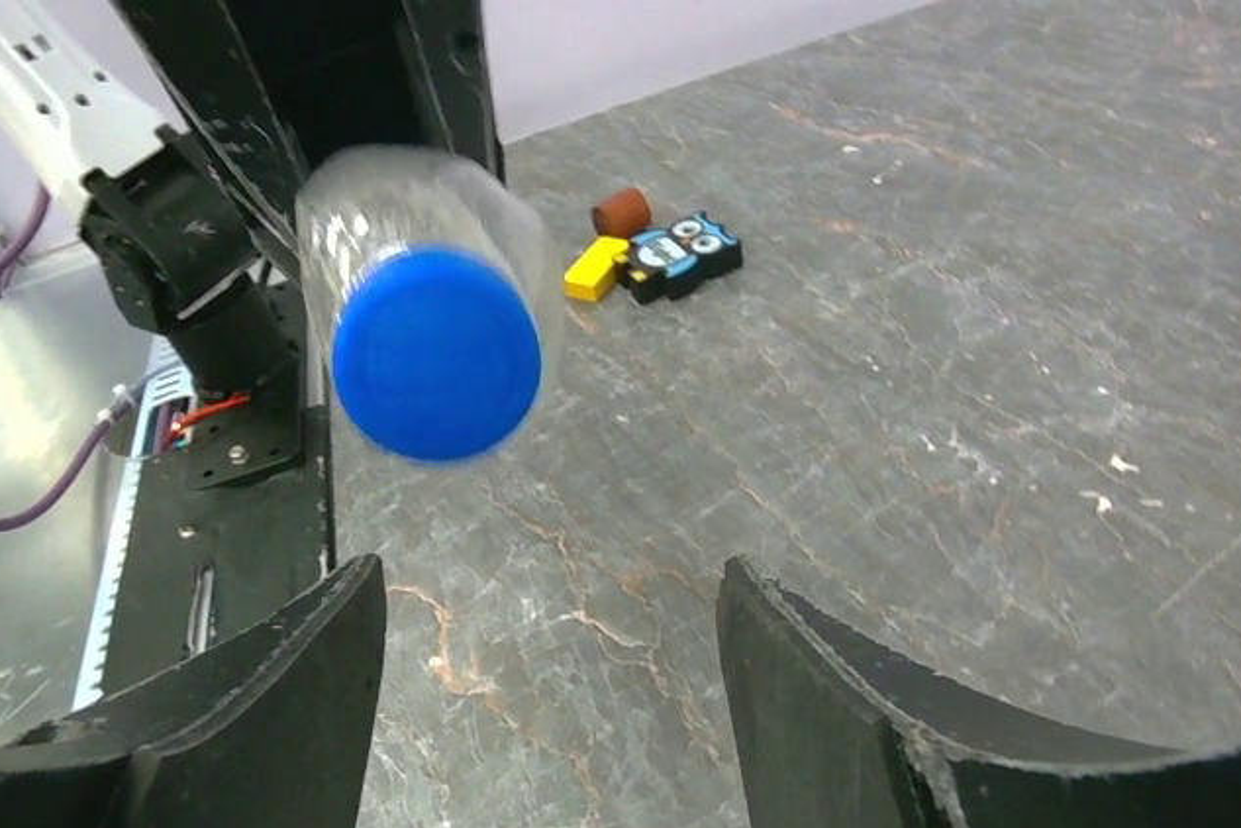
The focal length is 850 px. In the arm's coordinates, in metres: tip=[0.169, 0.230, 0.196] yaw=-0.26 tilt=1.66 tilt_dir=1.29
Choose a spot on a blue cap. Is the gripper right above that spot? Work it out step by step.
Blue cap: at (436, 354)
Where the gripper would land: (551, 568)
Offset right in the picture ~ -0.006 m
Offset up in the picture ~ 0.002 m
Picture right, in the arm's axes = (cos(yaw), sin(yaw)) = (cos(-0.26), sin(-0.26)) = (0.966, -0.257)
Picture up, in the arm's axes = (-sin(yaw), cos(yaw)) = (0.257, 0.966)
Move = offset right * picture right + offset up * picture up = -0.006 * (0.966, -0.257) + 0.002 * (0.257, 0.966) = (-0.005, 0.003) m
Goal = tip + move = (0.169, 0.230) + (-0.005, 0.003) = (0.164, 0.233) m
Distance to move = sqrt((-0.005)**2 + 0.003**2) = 0.006 m
Lined up (within 0.02 m)? 0.006 < 0.02, so yes
